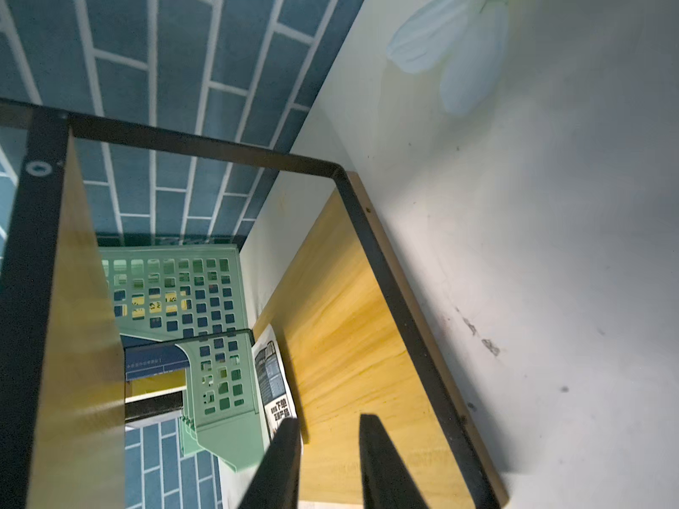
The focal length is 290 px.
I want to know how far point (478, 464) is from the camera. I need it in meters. 0.134
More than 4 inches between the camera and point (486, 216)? Yes
